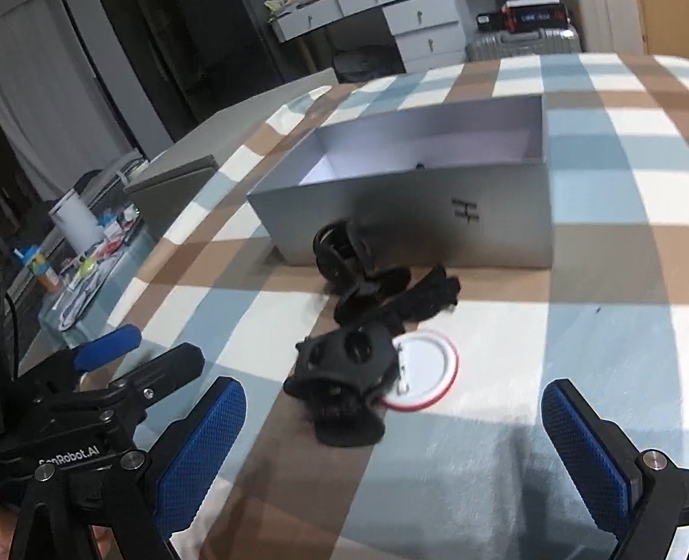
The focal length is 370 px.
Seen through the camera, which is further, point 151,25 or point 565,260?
point 151,25

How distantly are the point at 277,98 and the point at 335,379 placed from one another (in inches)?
25.15

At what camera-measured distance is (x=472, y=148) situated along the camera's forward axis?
23.6 cm

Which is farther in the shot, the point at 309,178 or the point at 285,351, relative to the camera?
the point at 309,178

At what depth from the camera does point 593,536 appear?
0.260 feet

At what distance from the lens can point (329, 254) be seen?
18.1cm

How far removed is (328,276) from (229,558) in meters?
0.15

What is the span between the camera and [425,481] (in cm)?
12.4

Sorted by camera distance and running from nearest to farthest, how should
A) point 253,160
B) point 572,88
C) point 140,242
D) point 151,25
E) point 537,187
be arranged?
point 537,187 < point 572,88 < point 253,160 < point 140,242 < point 151,25

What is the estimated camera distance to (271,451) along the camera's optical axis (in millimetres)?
162

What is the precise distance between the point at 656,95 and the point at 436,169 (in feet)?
1.09

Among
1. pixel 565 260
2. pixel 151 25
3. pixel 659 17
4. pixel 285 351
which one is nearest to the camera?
pixel 565 260

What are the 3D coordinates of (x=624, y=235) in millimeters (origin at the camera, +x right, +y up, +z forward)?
(155, 25, 159)

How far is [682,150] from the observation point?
7.06 inches

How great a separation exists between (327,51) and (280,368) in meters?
2.29

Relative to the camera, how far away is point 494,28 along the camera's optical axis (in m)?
1.16

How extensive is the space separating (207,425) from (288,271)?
0.18 meters

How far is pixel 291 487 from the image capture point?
145mm

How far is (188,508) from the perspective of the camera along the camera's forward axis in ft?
0.23

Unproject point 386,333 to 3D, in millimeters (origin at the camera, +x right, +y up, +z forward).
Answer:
(18, -23, 153)

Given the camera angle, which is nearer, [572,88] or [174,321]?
[174,321]

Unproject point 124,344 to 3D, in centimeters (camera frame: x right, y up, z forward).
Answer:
(-16.3, -4.6, 23.1)

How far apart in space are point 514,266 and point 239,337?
0.17 meters
